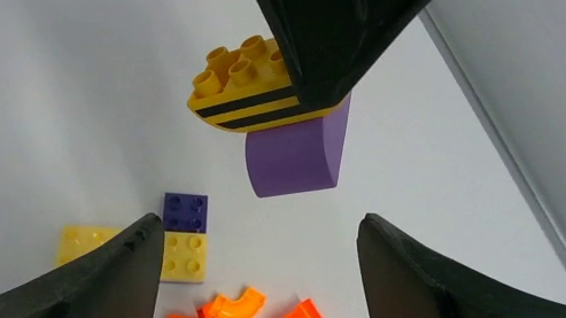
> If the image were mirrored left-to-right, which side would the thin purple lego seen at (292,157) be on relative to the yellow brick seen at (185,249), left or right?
Left.
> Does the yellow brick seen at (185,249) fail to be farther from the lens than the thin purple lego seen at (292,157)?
No.
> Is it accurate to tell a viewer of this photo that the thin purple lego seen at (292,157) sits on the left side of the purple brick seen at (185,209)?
No.
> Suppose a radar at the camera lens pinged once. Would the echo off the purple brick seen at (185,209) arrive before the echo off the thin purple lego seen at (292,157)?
No.
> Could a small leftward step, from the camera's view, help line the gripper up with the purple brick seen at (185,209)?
Yes.
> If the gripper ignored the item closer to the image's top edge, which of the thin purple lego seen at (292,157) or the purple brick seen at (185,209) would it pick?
The purple brick.
